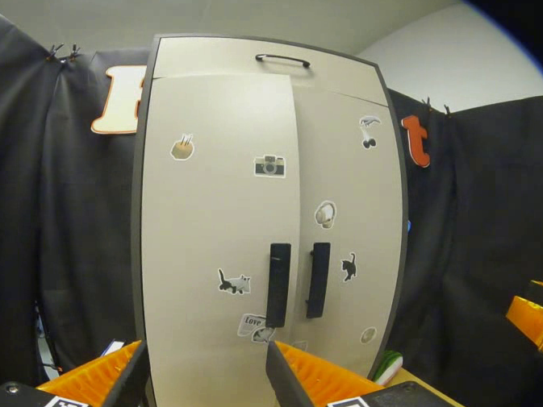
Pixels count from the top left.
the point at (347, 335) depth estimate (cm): 41.5
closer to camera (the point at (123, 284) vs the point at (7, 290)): point at (7, 290)
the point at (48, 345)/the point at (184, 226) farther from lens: point at (48, 345)
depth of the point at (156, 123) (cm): 38.1
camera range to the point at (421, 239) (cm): 80.1
